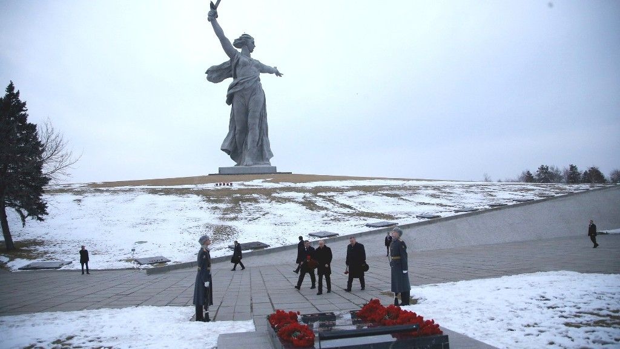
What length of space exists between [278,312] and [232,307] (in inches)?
118

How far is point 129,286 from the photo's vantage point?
1124cm

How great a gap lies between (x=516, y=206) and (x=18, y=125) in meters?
28.5

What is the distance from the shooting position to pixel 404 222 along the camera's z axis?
20359mm

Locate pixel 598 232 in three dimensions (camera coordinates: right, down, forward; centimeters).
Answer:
(1488, 301, 1973)

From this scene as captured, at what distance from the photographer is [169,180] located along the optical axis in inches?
1539

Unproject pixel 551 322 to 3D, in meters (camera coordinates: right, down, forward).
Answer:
(3.65, 2.23, 5.77)

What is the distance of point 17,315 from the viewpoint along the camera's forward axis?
7.42 m

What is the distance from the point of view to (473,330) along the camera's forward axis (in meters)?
5.68

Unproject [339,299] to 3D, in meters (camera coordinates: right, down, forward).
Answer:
(0.68, 2.84, 8.74)

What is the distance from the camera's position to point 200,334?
5.89m

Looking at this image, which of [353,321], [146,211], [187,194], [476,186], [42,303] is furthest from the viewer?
[476,186]

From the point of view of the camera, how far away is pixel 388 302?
8.05 meters

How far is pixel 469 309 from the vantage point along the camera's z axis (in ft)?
21.9

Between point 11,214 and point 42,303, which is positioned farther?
point 11,214

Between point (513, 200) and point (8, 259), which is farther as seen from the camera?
point (513, 200)

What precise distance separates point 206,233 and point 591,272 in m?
15.5

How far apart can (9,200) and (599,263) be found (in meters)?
25.1

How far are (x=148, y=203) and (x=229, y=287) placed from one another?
56.5ft

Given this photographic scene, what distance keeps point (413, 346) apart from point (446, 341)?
0.44 m

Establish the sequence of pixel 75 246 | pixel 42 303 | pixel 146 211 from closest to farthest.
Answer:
pixel 42 303 < pixel 75 246 < pixel 146 211

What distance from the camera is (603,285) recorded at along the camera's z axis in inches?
289

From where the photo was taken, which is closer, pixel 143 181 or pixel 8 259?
pixel 8 259
